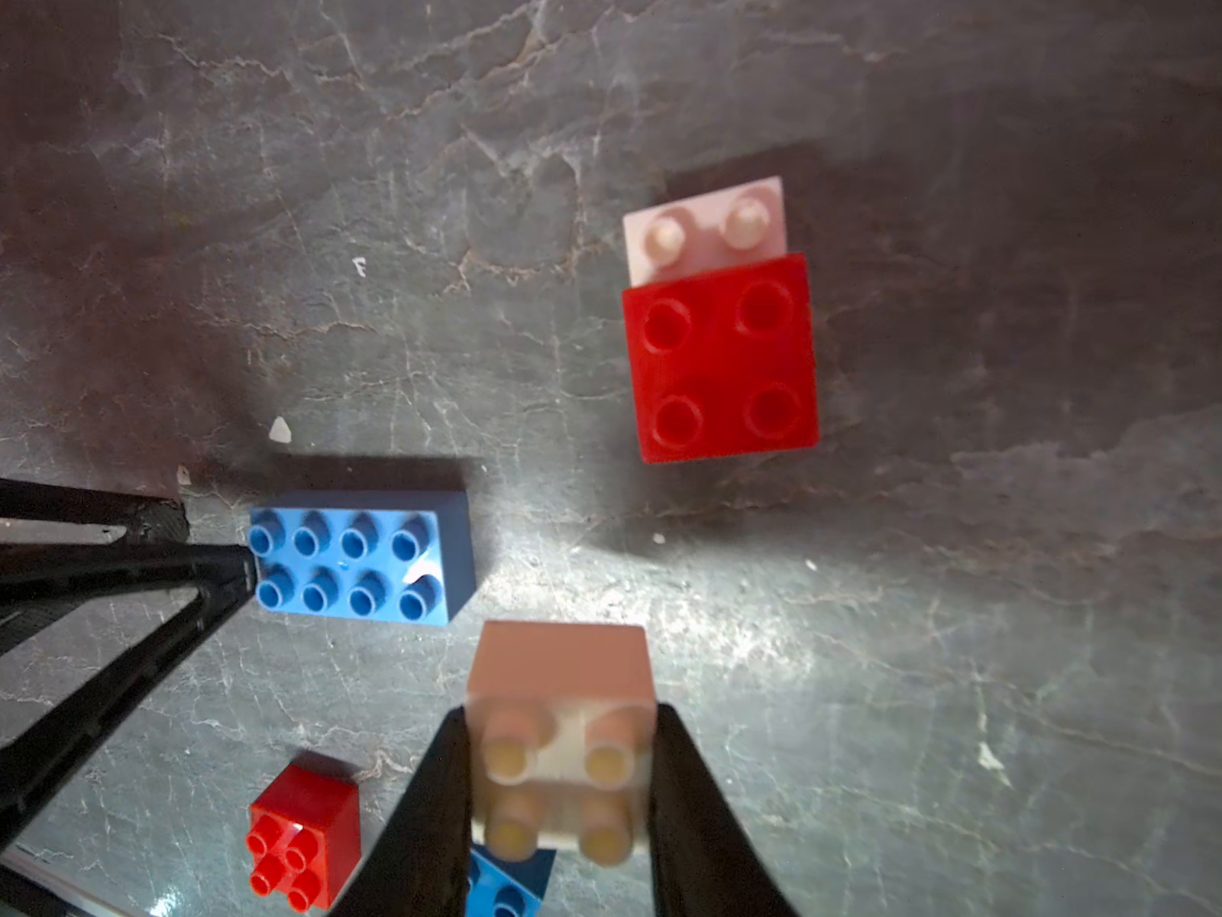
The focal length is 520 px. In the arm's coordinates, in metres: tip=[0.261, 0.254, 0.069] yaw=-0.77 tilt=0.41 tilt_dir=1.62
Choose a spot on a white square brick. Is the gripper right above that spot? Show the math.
White square brick: at (561, 795)
Going straight down, the gripper lands at: (551, 744)
Offset right in the picture ≈ 0.004 m
Offset up in the picture ≈ -0.001 m
Picture right, in the arm's axes = (cos(yaw), sin(yaw)) = (cos(-0.77), sin(-0.77)) = (0.718, -0.696)
Picture up, in the arm's axes = (-sin(yaw), cos(yaw)) = (0.696, 0.718)
Move = offset right × picture right + offset up × picture up = 0.004 × (0.718, -0.696) + (-0.001) × (0.696, 0.718) = (0.002, -0.004) m
Target = tip + move = (0.261, 0.254) + (0.002, -0.004) = (0.263, 0.250) m
Length of the move = √(0.002² + (-0.004)²) = 0.004 m
Lined up (within 0.02 m)? 0.004 < 0.02, so yes
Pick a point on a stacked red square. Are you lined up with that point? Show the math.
Stacked red square: at (722, 358)
Going straight down, the gripper lands at: (551, 744)
Offset right in the picture ≈ 0.026 m
Offset up in the picture ≈ 0.065 m
Picture right, in the arm's axes = (cos(yaw), sin(yaw)) = (cos(-0.77), sin(-0.77)) = (0.718, -0.696)
Picture up, in the arm's axes = (-sin(yaw), cos(yaw)) = (0.696, 0.718)
Move = offset right × picture right + offset up × picture up = 0.026 × (0.718, -0.696) + 0.065 × (0.696, 0.718) = (0.064, 0.029) m
Target = tip + move = (0.261, 0.254) + (0.064, 0.029) = (0.325, 0.283) m
Length of the move = √(0.064² + 0.029²) = 0.070 m
Lined up (within 0.02 m)? 0.070 ≥ 0.02, so no
